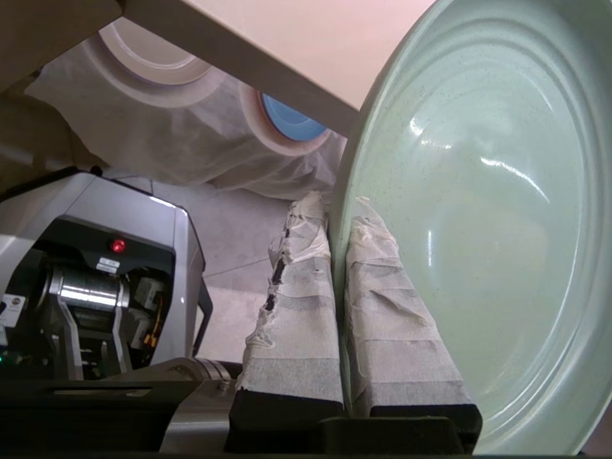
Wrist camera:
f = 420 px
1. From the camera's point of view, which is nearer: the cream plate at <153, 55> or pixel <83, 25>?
pixel <83, 25>
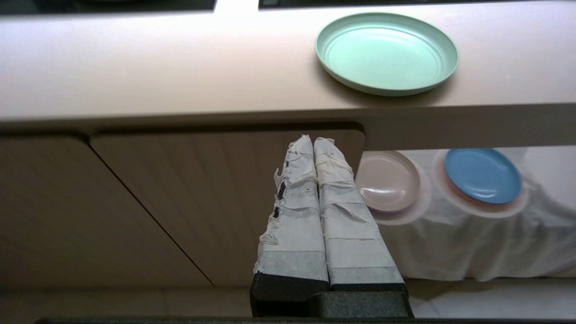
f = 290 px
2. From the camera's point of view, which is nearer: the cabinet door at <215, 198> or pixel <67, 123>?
pixel <67, 123>
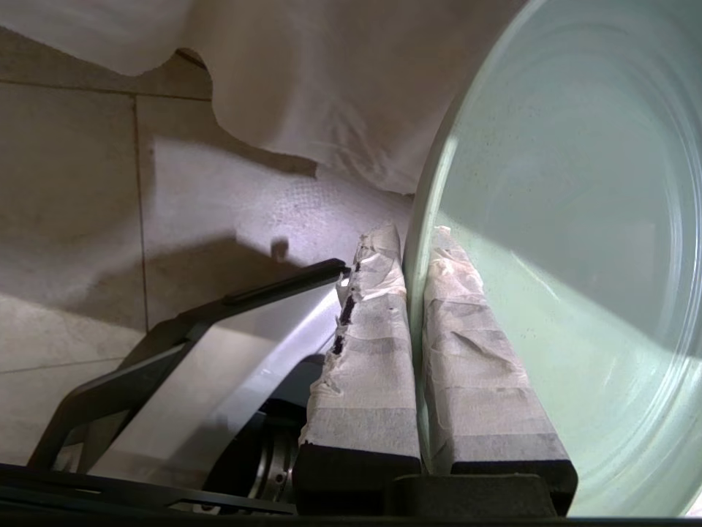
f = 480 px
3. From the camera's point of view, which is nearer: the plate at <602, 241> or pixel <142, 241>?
plate at <602, 241>
